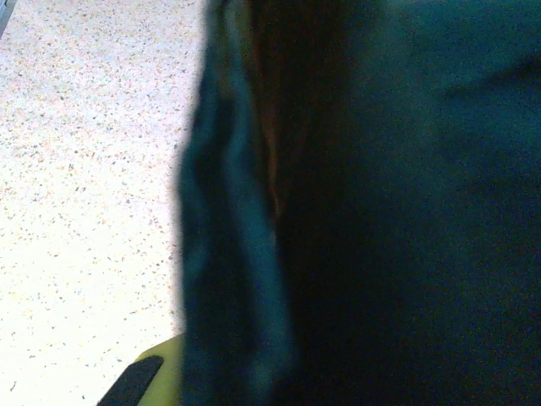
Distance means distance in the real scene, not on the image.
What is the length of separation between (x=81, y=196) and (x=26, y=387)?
0.537ft

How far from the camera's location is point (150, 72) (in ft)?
1.16

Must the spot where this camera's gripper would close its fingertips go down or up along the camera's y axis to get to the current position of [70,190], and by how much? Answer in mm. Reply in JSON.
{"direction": "up", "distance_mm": 46}

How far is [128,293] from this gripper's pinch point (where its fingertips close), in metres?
0.23

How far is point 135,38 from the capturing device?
0.36 m

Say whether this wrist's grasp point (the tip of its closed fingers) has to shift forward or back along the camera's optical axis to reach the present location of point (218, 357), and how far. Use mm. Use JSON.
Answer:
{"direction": "back", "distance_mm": 20}

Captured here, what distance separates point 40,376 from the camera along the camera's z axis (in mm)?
267

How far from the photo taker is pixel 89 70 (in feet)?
1.16

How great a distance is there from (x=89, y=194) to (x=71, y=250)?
0.180ft

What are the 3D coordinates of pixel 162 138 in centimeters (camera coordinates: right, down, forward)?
(-10.8, -6.4, 33.0)

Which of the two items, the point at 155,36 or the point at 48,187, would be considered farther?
the point at 155,36

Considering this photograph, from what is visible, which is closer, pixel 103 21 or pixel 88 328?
pixel 88 328

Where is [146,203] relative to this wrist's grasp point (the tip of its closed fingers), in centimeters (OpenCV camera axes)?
(-11.8, -3.3, 21.7)

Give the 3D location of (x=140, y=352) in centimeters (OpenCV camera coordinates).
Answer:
(-10.8, 12.5, 27.3)

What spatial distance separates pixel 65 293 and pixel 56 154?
0.14 m

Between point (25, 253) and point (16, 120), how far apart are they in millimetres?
142

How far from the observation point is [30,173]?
318 millimetres

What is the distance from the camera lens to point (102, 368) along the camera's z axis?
26.9 centimetres

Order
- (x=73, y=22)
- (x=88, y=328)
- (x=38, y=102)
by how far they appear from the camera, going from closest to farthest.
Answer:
(x=88, y=328), (x=38, y=102), (x=73, y=22)

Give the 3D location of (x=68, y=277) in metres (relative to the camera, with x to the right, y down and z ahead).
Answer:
(-0.179, 0.067, 0.290)

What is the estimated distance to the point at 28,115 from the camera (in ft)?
1.11

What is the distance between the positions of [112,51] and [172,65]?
7.0cm

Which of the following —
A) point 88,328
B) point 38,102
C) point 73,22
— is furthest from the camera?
point 73,22

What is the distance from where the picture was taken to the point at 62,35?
36.7cm

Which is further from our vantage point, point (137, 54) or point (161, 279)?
point (137, 54)

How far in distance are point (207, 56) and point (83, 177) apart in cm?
18.1

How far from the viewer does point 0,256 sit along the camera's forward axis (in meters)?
0.29
